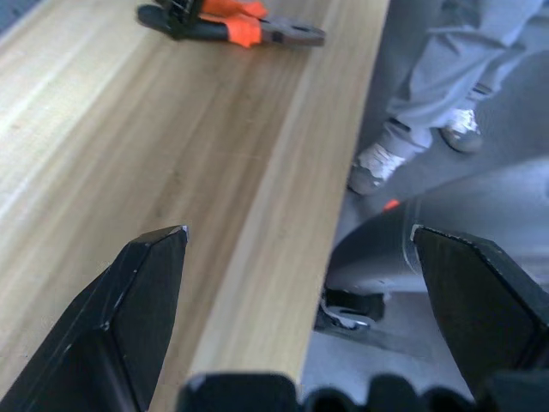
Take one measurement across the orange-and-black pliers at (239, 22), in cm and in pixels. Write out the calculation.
True span ≈ 15.6 cm
Endpoints: (138, 15), (319, 29)
Span in the image = sqrt((319 - 138)^2 + (29 - 15)^2) = 182 px
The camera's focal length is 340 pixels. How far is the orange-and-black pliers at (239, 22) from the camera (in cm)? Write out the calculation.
Distance = focal length * true span / span in the image = 340 * 15.6 / 182 = 29.1 cm
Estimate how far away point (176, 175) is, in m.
0.232
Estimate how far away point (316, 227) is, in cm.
24.1
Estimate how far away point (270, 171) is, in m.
0.252
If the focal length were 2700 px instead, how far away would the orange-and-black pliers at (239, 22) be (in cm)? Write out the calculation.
Distance = focal length * true span / span in the image = 2700 * 15.6 / 182 = 231.4 cm
